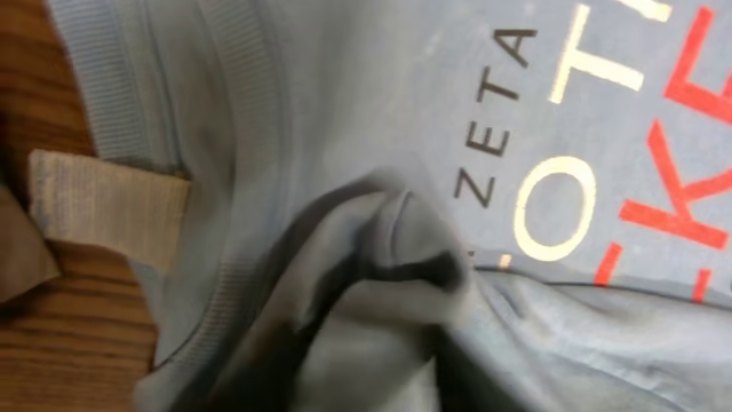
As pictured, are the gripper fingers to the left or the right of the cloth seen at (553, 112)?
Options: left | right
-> left
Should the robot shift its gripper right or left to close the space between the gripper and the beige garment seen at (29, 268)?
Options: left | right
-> left
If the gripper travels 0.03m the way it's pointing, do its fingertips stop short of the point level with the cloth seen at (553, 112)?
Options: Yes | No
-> Yes
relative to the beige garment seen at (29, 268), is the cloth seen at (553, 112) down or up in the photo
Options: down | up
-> up
